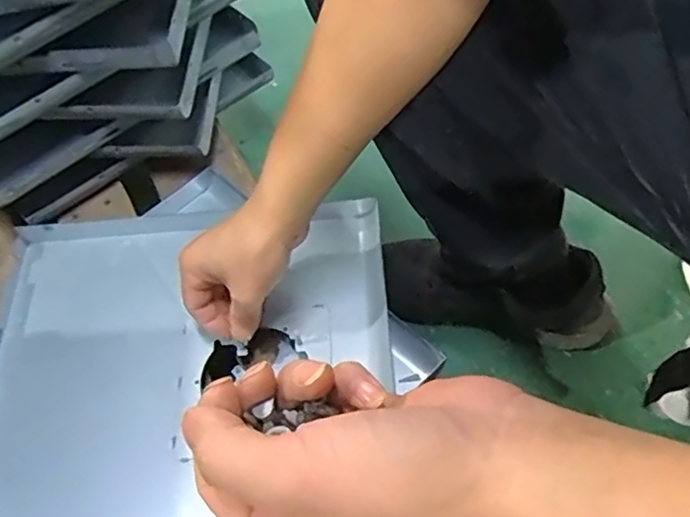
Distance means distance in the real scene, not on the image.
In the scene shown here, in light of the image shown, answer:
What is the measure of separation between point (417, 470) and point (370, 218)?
1.352 feet

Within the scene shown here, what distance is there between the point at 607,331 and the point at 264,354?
14.67 inches

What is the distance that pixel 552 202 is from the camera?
0.533m

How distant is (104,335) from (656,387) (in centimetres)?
46.3

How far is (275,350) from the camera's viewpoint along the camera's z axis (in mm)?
539

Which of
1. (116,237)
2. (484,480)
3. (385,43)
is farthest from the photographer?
(116,237)

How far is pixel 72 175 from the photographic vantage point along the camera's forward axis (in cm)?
60.7

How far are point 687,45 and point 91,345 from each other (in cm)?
51.0

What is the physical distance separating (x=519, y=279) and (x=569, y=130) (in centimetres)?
18.5

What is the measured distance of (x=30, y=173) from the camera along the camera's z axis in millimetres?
583

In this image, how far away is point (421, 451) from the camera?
6.78 inches

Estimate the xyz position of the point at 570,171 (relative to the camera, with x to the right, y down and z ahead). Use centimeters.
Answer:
(17.2, -6.5, 45.0)

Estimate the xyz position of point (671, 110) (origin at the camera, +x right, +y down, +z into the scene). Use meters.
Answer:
(0.209, -0.094, 0.377)

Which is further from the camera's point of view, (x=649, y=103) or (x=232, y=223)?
(x=232, y=223)

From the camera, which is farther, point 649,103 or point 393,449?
point 649,103

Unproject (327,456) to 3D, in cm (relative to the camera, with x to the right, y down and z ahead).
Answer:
(-0.5, 6.0, 17.5)

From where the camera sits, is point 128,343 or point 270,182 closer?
point 270,182

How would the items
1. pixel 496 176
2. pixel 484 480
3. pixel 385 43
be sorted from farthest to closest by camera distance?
pixel 496 176 → pixel 385 43 → pixel 484 480

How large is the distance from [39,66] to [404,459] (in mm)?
514

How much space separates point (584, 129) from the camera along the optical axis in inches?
16.00

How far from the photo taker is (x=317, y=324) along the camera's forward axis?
52.1 centimetres

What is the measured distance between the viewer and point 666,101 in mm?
377

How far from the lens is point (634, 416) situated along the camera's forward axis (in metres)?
0.585
